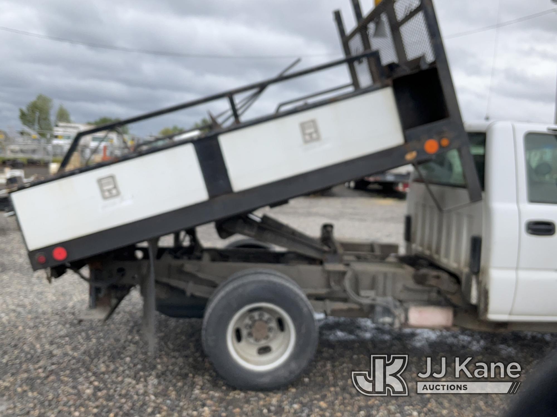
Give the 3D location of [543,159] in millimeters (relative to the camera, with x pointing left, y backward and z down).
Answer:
(-2256, -4086, -416)

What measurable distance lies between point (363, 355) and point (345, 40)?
10.8 feet

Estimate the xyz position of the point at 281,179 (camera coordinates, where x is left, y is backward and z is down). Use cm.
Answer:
(-2, -365, -22)

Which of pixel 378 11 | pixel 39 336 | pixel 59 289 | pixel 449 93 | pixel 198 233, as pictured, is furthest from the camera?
pixel 198 233

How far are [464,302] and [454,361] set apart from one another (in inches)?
30.1

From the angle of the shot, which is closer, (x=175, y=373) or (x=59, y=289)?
(x=175, y=373)

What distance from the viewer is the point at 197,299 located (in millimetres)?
4574

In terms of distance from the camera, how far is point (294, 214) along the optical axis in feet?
47.6

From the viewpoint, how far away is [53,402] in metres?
3.67

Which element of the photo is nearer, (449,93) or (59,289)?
(449,93)

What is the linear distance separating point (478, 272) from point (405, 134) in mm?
1331

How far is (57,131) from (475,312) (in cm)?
2505

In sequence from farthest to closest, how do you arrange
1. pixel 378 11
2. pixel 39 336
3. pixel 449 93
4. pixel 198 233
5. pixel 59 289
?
pixel 198 233, pixel 59 289, pixel 39 336, pixel 378 11, pixel 449 93

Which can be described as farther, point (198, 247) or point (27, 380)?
point (198, 247)

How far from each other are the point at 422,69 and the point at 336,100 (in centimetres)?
70

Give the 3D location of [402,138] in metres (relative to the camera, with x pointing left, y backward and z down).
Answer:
(-0.94, -3.66, -0.54)

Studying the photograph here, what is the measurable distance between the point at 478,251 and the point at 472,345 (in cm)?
159

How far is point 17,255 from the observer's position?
863 cm

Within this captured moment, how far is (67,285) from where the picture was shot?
686 cm

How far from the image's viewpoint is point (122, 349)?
15.4 feet

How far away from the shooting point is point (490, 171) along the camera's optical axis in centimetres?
391

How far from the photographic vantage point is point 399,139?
3656mm

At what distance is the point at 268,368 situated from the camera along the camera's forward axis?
3.87 metres
